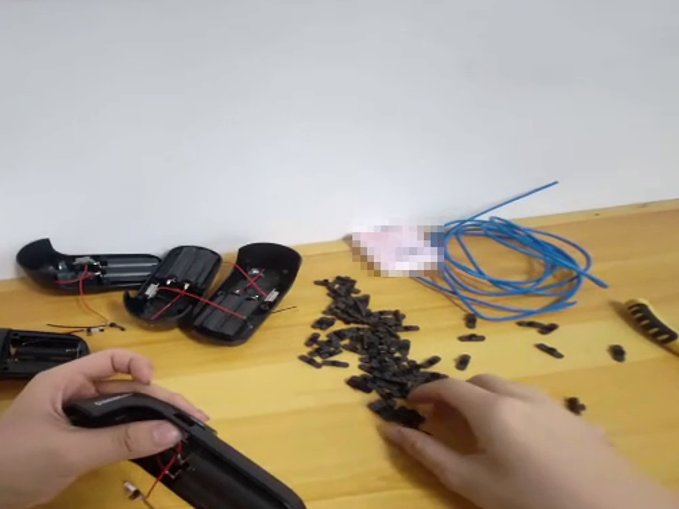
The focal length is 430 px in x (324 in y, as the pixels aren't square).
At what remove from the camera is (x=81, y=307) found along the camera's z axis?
0.35 meters

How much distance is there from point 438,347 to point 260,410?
0.17 m

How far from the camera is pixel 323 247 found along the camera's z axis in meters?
0.50

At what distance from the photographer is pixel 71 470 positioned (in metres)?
0.15

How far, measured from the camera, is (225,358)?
0.34 meters

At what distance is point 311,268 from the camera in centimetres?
46.8

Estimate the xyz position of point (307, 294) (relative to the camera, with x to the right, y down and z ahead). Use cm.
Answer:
(-2.8, 4.9, 42.9)

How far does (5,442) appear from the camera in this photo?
153 millimetres

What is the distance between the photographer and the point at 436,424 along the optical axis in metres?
0.34

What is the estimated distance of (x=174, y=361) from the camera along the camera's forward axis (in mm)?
331

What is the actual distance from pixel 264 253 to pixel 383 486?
0.26 metres

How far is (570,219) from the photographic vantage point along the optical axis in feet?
2.05

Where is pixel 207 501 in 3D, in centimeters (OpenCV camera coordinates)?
(-5.7, 16.0, 18.1)

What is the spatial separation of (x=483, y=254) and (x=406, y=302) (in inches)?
5.17

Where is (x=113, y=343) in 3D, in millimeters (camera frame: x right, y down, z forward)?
(-188, 97, 330)

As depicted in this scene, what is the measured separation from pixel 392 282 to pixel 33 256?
1.133 feet
